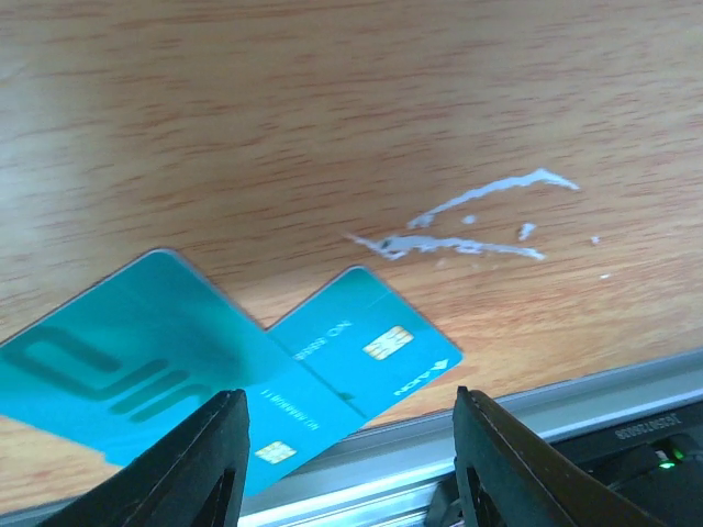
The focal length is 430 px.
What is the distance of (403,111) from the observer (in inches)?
2.77

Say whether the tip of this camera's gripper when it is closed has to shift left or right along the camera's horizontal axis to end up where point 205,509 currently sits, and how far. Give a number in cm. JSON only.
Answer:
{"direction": "left", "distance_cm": 2.7}

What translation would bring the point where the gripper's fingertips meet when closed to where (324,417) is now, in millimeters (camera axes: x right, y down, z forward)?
(-7, 12, 29)

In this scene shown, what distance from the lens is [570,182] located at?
0.091 meters

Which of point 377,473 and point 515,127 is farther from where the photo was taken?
point 377,473

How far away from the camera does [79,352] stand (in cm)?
8.4

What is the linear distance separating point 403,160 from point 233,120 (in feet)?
0.098

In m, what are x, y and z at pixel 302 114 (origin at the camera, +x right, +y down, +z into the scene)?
(-0.007, -0.022, 0.066)

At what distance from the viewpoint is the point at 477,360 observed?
128mm

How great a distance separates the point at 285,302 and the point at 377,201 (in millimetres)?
29

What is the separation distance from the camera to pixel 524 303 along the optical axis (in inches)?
4.54

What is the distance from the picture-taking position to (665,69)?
79mm

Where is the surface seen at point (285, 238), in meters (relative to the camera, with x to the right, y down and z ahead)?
(-0.012, -0.004, 0.080)

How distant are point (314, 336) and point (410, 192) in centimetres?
4.1

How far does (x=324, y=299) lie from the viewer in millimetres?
93

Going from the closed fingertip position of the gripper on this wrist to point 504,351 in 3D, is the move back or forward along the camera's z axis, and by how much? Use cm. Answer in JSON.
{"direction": "forward", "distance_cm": 3.3}

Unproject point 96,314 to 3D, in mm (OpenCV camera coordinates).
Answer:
(-47, 10, 79)

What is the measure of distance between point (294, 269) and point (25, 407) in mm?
64

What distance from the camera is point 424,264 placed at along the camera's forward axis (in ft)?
0.311

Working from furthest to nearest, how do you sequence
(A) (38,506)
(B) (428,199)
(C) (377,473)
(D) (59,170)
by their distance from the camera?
1. (C) (377,473)
2. (A) (38,506)
3. (B) (428,199)
4. (D) (59,170)

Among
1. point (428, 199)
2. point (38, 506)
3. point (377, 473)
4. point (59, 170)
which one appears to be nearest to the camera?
point (59, 170)

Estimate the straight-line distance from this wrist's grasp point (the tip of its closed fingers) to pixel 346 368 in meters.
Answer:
0.018

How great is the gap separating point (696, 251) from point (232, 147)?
0.132 m

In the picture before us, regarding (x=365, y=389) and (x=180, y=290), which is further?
(x=365, y=389)

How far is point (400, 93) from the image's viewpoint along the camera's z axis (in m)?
0.068

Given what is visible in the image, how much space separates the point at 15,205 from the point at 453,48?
2.74 inches

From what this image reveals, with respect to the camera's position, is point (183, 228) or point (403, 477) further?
point (403, 477)
